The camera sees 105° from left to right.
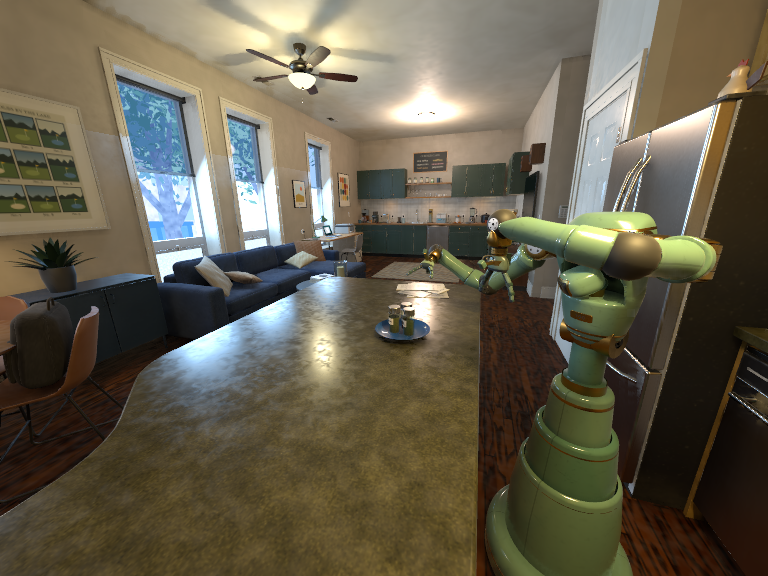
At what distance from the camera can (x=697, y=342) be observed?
1.150 metres

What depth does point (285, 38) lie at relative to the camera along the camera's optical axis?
309.0cm

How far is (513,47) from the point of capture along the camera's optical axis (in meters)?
3.334

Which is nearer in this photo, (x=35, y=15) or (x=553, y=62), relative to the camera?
(x=35, y=15)

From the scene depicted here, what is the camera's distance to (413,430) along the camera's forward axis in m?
0.606

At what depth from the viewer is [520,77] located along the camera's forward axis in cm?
412.7

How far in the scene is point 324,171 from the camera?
6691mm

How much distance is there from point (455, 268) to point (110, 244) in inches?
131.42

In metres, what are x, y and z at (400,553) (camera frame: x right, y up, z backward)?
(0.022, -0.356, -0.392)

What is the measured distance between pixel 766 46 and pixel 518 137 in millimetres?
6188

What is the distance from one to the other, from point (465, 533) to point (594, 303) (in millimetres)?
657

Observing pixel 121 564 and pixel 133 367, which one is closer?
pixel 121 564

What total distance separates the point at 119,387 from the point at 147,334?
22.13 inches

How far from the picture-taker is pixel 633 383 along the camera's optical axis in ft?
4.367

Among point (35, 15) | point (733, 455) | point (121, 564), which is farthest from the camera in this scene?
point (35, 15)

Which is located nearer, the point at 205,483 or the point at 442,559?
the point at 442,559

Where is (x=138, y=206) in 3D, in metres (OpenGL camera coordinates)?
(-2.504, 0.831, -2.982)

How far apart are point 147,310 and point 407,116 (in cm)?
549.5

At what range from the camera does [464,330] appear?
42.72 inches

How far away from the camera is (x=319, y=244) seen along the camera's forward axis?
17.028 feet

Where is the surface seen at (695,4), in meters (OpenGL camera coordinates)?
(1.604, 1.459, -1.505)

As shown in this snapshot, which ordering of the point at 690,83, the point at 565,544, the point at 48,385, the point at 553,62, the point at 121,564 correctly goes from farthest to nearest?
the point at 553,62
the point at 690,83
the point at 48,385
the point at 565,544
the point at 121,564

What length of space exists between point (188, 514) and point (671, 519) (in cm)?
191.7
